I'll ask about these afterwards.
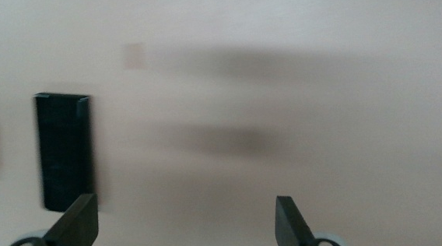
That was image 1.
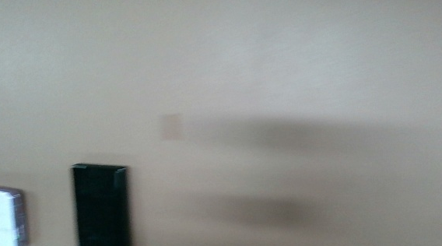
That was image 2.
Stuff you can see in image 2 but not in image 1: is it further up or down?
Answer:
up
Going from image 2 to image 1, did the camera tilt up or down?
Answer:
down
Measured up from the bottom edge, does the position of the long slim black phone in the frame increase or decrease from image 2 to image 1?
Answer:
increase
